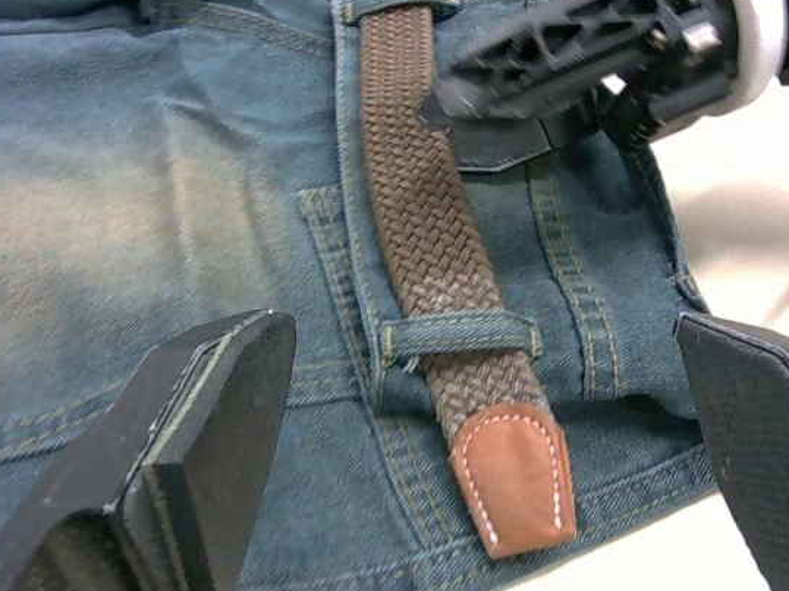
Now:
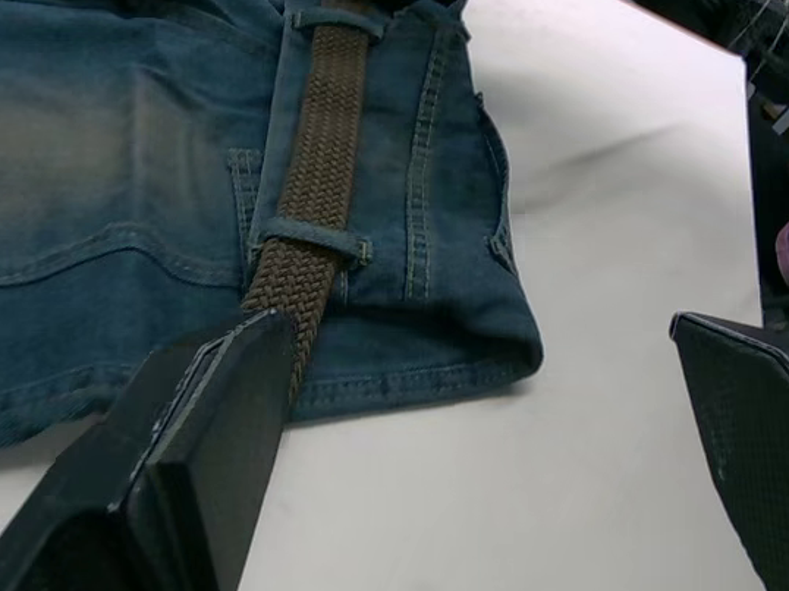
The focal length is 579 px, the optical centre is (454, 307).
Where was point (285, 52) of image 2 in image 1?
[347, 48]
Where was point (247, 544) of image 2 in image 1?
on the gripper
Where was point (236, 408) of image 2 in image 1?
on the gripper
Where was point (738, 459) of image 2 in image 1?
on the gripper
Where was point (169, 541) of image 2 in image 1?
on the gripper
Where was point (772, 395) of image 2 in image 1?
on the gripper
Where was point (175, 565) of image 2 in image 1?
on the gripper
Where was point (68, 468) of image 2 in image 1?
on the gripper
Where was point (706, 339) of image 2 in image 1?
on the gripper
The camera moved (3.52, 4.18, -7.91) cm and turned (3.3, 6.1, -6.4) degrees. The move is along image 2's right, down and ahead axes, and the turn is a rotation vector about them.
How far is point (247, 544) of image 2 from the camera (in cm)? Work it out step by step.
Match in image 1: it moves with the camera, so can't triangulate
Estimated depth: about 7.5 cm
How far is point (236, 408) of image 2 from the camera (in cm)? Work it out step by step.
Match in image 1: it moves with the camera, so can't triangulate
Estimated depth: about 7.1 cm
